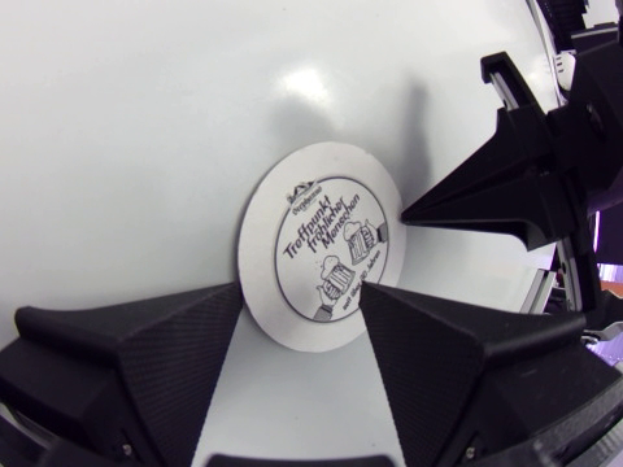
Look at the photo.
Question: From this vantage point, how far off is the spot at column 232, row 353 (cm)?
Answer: 12

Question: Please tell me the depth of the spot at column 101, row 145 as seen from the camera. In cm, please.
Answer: 8

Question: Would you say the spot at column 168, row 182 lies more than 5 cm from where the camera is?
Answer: yes

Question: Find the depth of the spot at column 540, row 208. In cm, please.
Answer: 11

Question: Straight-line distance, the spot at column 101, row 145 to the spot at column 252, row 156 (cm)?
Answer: 6

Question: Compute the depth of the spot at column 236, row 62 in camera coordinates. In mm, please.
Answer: 103

